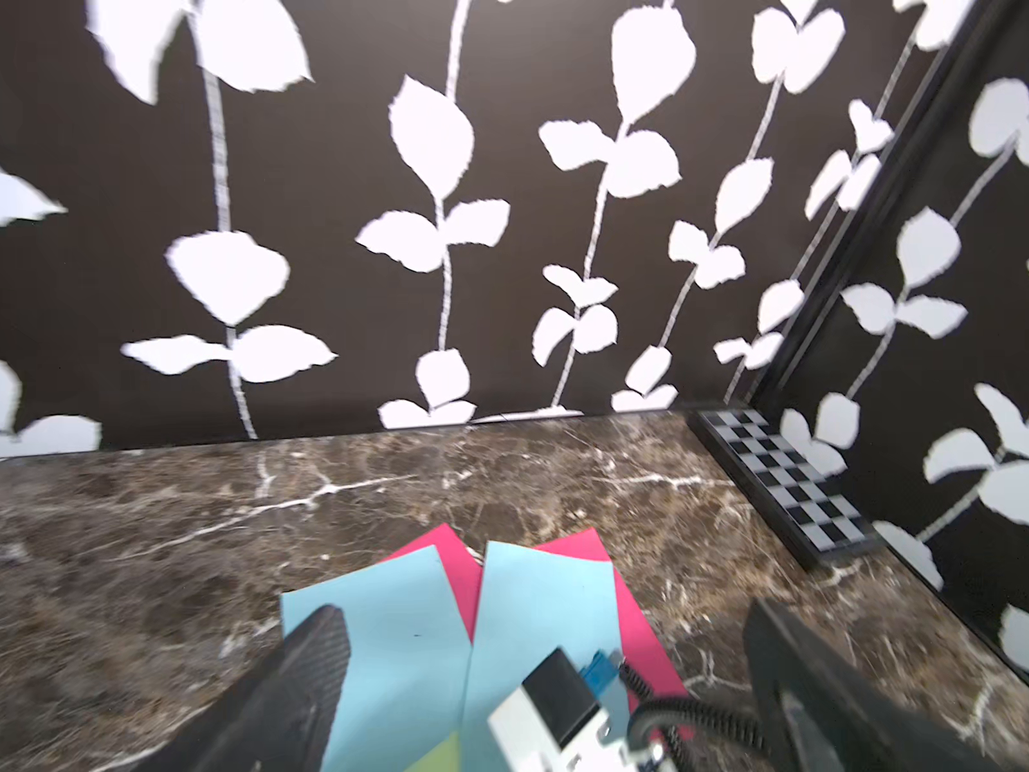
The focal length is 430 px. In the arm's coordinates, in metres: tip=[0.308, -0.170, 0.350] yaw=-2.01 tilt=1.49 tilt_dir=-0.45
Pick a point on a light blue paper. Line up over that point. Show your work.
Light blue paper: at (399, 706)
Spot straight below the gripper: below the image
Gap right in the image ≈ -0.047 m
Gap up in the image ≈ 0.119 m
Image right, in the arm's axes = (cos(yaw), sin(yaw)) = (cos(-2.01), sin(-2.01)) = (-0.425, -0.905)
Image up, in the arm's axes = (-sin(yaw), cos(yaw)) = (0.905, -0.425)
Move = gap right * image right + gap up * image up = -0.047 * (-0.425, -0.905) + 0.119 * (0.905, -0.425) = (0.128, -0.008) m
New position = tip + move = (0.308, -0.170) + (0.128, -0.008) = (0.436, -0.178) m
Distance to move = sqrt(0.128^2 + (-0.008)^2) = 0.128 m
Lined up to begin with (within 0.02 m)? 0.128 >= 0.02, so no
